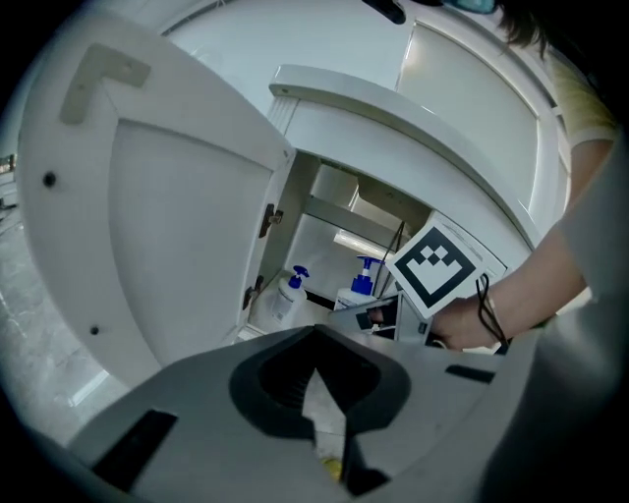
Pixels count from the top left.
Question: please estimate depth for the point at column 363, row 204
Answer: 64.0 centimetres, roughly.

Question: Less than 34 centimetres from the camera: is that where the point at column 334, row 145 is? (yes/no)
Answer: Yes

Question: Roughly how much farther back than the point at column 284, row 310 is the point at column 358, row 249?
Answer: Looks like 32.2 centimetres.

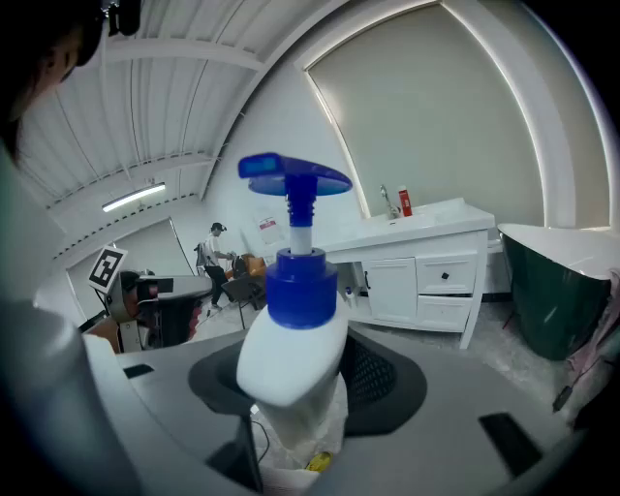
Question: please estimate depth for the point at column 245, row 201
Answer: 212.7 centimetres, roughly.

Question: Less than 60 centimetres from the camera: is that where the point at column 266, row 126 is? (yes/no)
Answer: No

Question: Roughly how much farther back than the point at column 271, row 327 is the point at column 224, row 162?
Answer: Looks like 206.9 centimetres.

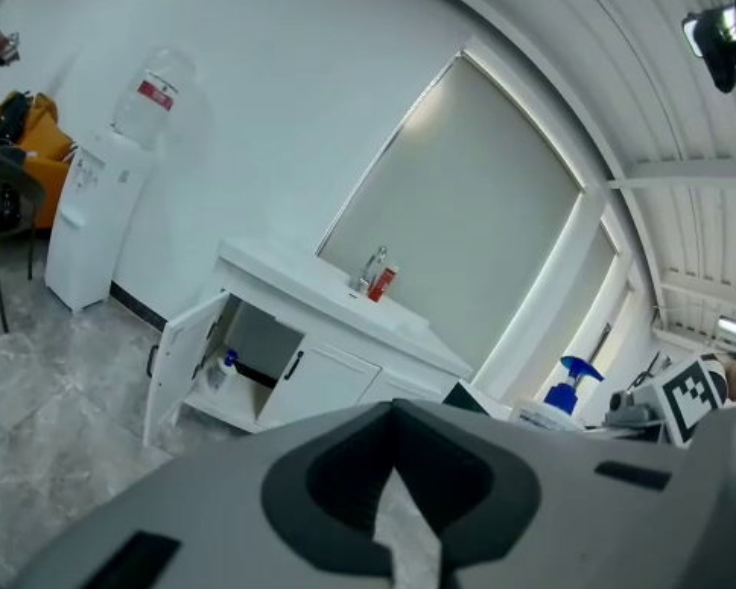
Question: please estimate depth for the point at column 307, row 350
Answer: 73.4 centimetres, roughly.

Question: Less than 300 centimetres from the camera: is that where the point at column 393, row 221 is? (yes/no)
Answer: Yes

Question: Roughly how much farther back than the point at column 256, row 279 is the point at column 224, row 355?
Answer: Looks like 35.8 centimetres.

